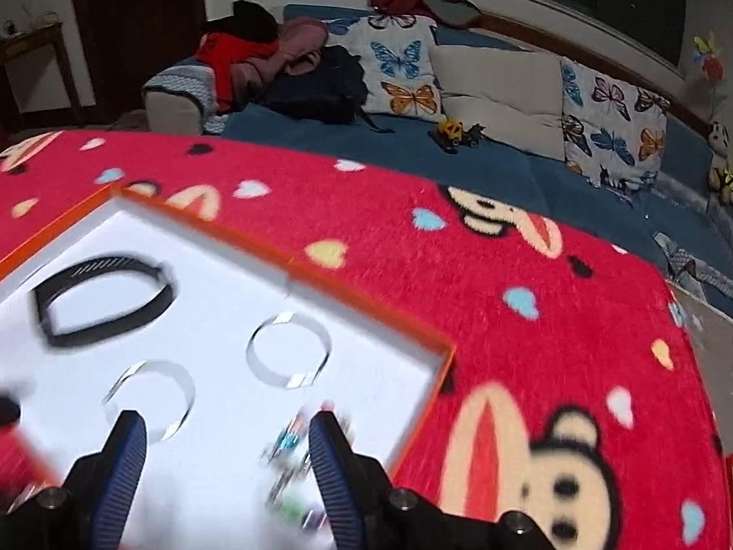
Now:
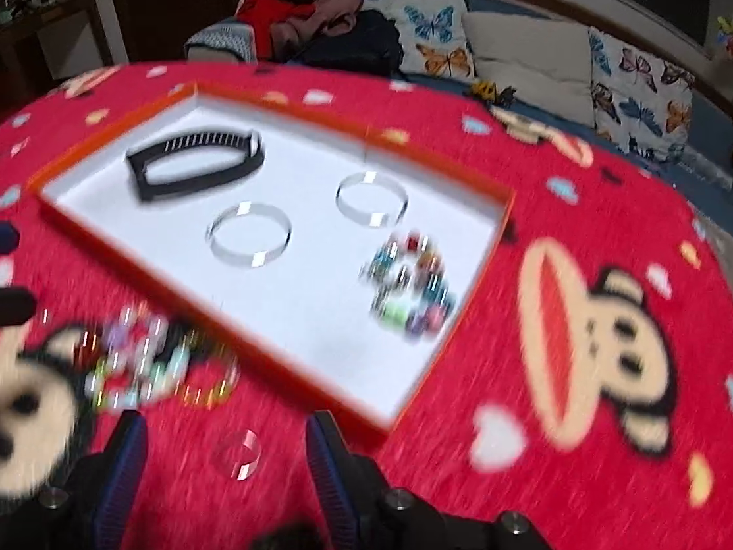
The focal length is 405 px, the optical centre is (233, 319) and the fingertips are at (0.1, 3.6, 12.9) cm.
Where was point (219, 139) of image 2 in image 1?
[132, 264]
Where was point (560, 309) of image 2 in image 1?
[492, 475]
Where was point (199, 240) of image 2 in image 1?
[97, 405]
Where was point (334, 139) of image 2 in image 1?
[256, 265]
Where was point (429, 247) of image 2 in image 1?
[341, 427]
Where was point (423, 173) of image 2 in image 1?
[352, 313]
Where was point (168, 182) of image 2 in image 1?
[69, 332]
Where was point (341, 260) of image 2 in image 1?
[243, 437]
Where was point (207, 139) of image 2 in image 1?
[120, 264]
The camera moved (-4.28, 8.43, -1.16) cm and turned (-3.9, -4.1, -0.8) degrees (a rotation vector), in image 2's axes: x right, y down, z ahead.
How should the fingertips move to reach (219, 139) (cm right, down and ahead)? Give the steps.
Same point in image 1: (132, 264)
Lens distortion: too large to triangulate
Depth: about 30.5 cm
Right of the camera: about -1.1 cm
Down from the camera: about -14.6 cm
From the fingertips = (right, down, depth) - fingertips = (-1.1, -14.6, 30.5) - (0.1, 3.6, 12.9) = (-1.2, -18.2, 17.6) cm
If I closed now, would that point be between the fingertips? no
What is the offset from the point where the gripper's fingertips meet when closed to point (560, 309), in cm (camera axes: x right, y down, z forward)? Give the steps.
Same point in image 1: (492, 475)
Lens distortion: too large to triangulate
Depth: about 18.6 cm
Right of the camera: about 19.8 cm
Down from the camera: about -0.6 cm
From the fingertips = (right, down, depth) - fingertips = (19.8, -0.6, 18.6) - (0.1, 3.6, 12.9) = (19.7, -4.2, 5.7) cm
If I closed now, would that point be between the fingertips? no
